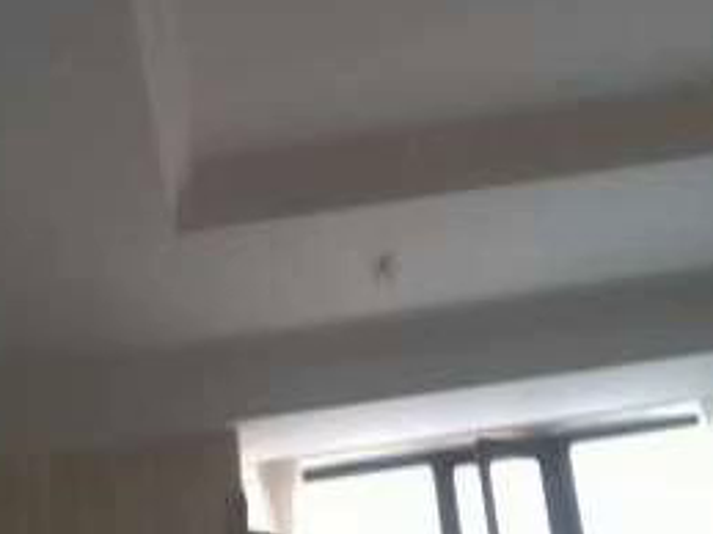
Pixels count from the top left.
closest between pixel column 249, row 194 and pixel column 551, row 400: Pixel column 249, row 194.
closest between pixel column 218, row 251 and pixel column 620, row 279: Pixel column 218, row 251.
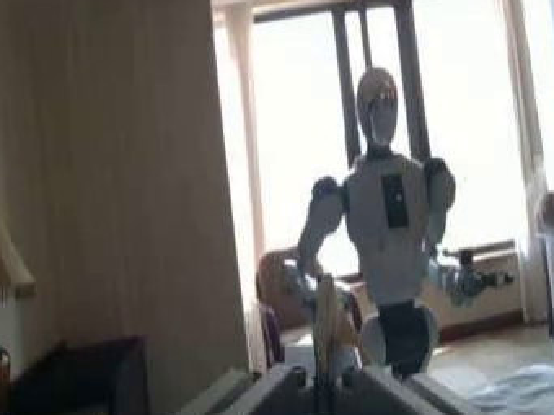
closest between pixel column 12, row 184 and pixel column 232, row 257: Pixel column 12, row 184.
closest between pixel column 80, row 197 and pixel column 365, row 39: Pixel column 80, row 197.
